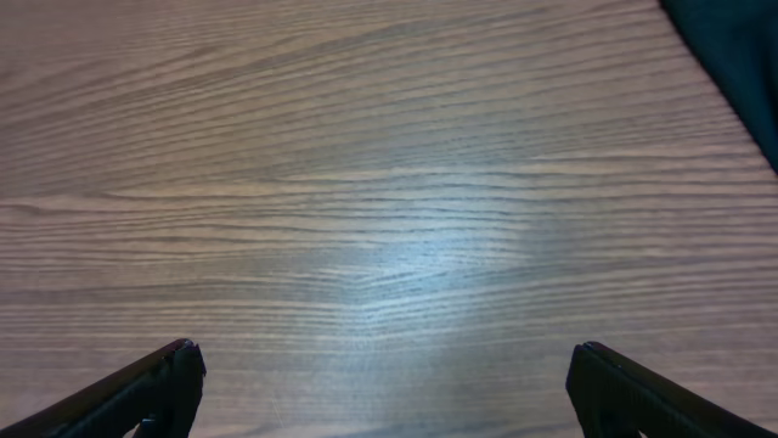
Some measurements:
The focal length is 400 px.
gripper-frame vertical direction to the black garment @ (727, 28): up
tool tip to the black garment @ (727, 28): 32.3 cm
